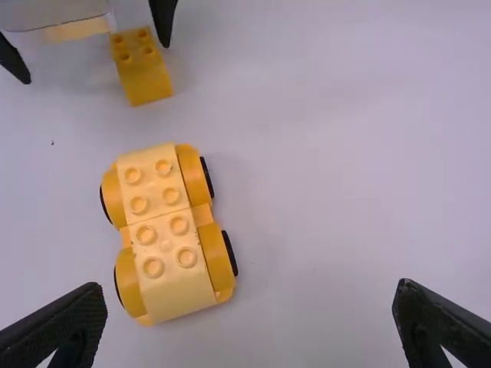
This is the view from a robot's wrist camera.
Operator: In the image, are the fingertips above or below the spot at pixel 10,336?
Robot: above
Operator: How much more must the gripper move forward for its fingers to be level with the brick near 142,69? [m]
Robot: approx. 0.149 meters
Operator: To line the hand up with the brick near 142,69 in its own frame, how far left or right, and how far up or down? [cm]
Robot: 7.3 centimeters left; 5.6 centimeters up
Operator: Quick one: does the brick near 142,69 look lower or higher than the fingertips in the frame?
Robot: higher
